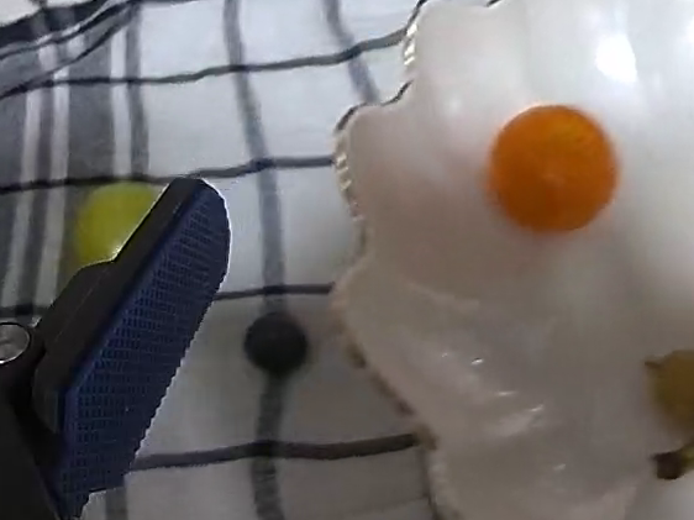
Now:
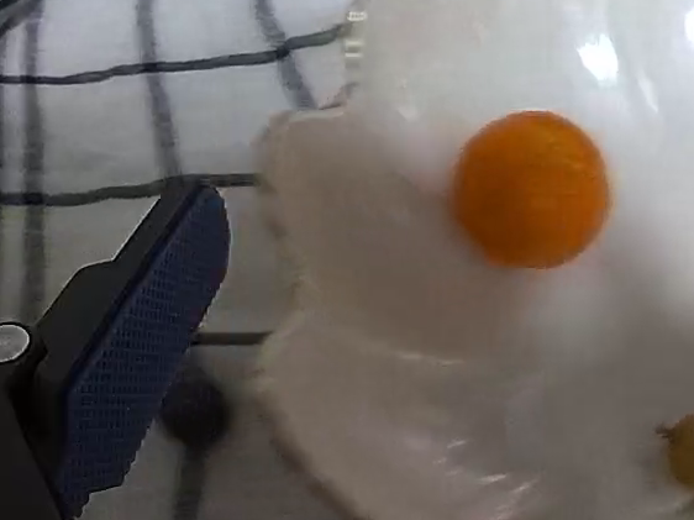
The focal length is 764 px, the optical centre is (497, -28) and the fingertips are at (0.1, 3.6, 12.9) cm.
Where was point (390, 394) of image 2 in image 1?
[435, 333]
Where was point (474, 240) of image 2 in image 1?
[505, 209]
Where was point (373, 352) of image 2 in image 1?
[423, 300]
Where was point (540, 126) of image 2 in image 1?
[558, 117]
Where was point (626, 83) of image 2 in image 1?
[640, 80]
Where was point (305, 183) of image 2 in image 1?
[371, 164]
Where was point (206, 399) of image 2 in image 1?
[288, 334]
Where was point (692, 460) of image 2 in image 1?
[670, 388]
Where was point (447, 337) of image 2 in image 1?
[481, 288]
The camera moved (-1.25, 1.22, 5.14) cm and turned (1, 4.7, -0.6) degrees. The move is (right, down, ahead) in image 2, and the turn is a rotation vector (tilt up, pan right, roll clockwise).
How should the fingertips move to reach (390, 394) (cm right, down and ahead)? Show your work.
In image 1: (435, 333)
Lens distortion: too large to triangulate
Estimated depth: about 15.1 cm
Right of the camera: about -2.4 cm
Down from the camera: about 9.4 cm
Offset = (right, down, depth) - fingertips = (-2.4, 9.4, 15.1) - (0.1, 3.6, 12.9) = (-2.5, 5.8, 2.2) cm
Between the fingers? no
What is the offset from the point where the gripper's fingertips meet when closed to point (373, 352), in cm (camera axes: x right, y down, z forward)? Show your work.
In image 1: (423, 300)
Lens distortion: too large to triangulate
Estimated depth: about 15.7 cm
Right of the camera: about -2.8 cm
Down from the camera: about 8.7 cm
Offset = (right, down, depth) - fingertips = (-2.8, 8.7, 15.7) - (0.1, 3.6, 12.9) = (-2.9, 5.1, 2.8) cm
Between the fingers? no
